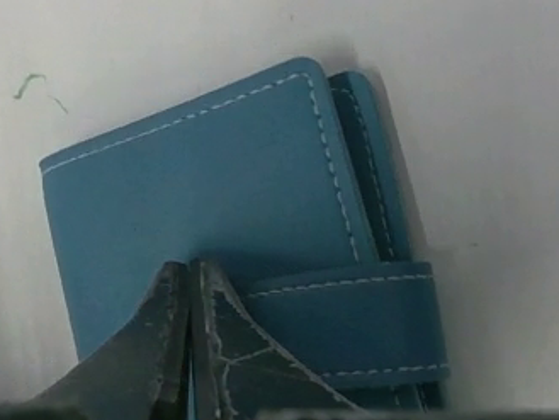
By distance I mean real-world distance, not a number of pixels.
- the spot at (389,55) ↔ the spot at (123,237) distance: 67 mm
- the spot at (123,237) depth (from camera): 156 mm
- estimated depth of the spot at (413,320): 137 mm
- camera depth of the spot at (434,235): 148 mm
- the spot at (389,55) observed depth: 151 mm
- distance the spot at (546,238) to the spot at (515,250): 6 mm
